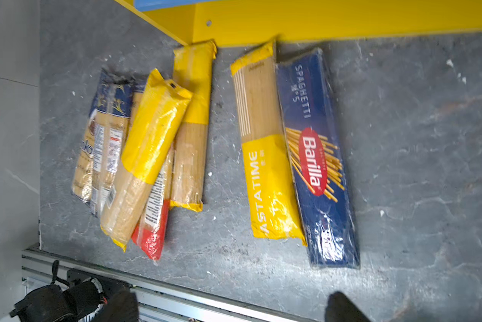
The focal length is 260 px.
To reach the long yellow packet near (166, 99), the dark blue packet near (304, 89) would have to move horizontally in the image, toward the left.
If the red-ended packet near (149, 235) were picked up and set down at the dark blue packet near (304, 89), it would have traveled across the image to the right.
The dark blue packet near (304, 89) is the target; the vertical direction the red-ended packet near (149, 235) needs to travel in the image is up.
